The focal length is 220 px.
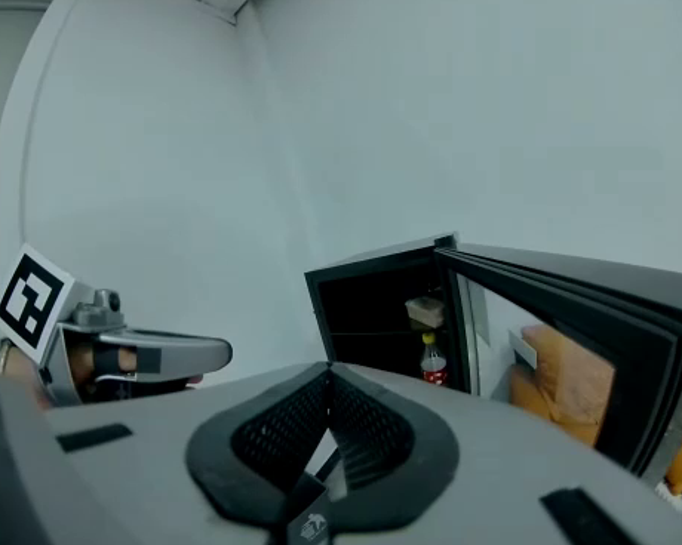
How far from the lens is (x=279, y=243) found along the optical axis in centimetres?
98.0

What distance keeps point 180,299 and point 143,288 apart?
11.9 cm

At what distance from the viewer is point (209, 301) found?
0.69 m

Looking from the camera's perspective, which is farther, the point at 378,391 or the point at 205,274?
the point at 205,274

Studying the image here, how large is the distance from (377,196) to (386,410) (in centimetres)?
80.0

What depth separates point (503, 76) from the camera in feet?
1.55

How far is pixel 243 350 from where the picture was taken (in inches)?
29.94

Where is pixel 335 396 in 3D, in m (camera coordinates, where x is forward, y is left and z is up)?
(0.100, 0.002, -0.059)

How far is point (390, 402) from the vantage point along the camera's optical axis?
0.240 ft

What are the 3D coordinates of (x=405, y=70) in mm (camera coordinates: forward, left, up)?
(618, -242, 731)

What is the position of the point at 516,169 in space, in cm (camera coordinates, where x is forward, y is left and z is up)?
(55.3, -55.0, 31.1)

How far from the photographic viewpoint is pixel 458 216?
26.67 inches

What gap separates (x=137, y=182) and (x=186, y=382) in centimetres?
71.8

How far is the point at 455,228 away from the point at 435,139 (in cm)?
30.9

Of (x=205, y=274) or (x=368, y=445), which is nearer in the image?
(x=368, y=445)

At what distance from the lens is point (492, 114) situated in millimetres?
537

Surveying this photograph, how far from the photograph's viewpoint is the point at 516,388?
587 mm

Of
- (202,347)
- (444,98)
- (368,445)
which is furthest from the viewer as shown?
(444,98)

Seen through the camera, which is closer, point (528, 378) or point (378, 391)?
point (378, 391)

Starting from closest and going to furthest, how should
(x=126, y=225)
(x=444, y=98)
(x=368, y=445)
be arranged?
1. (x=368, y=445)
2. (x=126, y=225)
3. (x=444, y=98)

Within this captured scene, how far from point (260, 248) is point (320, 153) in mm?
473

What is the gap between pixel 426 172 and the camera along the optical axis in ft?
2.27

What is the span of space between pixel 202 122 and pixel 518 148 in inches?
45.75
